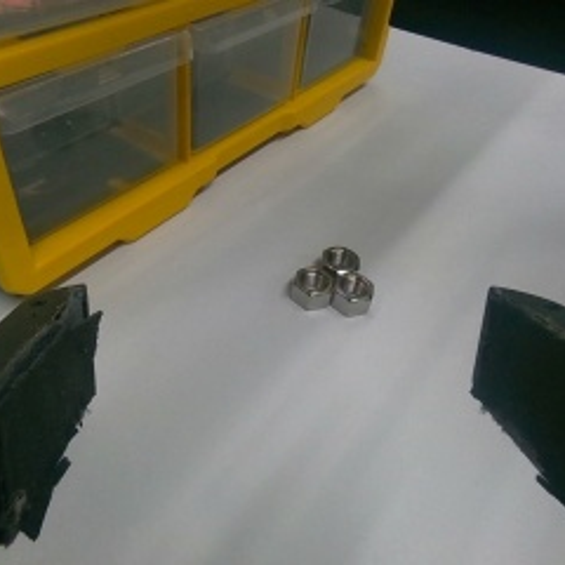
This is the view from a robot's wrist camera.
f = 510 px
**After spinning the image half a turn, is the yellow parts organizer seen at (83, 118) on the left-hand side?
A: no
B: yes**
A

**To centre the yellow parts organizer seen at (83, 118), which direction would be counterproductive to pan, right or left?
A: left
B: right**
B

